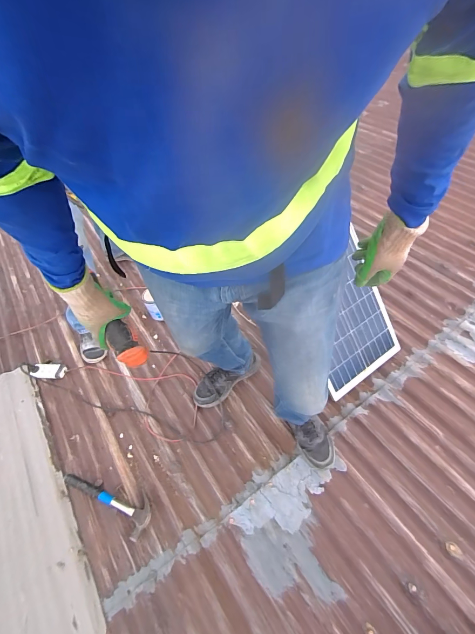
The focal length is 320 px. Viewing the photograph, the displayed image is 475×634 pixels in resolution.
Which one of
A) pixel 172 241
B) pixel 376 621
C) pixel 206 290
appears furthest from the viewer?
pixel 376 621

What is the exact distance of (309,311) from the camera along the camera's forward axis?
50.9 centimetres

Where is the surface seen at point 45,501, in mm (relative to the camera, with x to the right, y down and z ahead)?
(-660, 636, 1092)

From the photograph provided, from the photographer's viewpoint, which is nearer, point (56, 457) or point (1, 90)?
point (1, 90)

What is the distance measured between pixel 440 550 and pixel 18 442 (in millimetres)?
1466

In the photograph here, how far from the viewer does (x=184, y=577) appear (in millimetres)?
913

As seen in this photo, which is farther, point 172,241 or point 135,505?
point 135,505

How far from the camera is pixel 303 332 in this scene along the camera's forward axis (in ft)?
1.75

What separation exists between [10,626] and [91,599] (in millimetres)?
215

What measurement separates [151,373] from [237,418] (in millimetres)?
434

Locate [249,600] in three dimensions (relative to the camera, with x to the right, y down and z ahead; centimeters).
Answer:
(3.3, 76.2, 85.4)

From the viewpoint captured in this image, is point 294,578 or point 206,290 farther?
point 294,578

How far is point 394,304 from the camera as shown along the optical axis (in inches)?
57.42

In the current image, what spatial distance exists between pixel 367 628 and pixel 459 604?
9.63 inches

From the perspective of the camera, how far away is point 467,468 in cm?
100.9

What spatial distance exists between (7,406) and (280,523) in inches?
46.79

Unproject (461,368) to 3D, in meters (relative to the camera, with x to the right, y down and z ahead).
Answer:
(0.859, 0.198, 1.218)

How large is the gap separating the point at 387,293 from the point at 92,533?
150.4 centimetres

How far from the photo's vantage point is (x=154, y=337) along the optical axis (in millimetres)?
1513

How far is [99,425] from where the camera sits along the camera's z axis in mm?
1217

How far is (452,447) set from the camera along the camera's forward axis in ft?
3.38

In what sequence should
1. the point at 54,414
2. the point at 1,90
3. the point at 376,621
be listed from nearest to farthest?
the point at 1,90 → the point at 376,621 → the point at 54,414

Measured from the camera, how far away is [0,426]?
50.46 inches
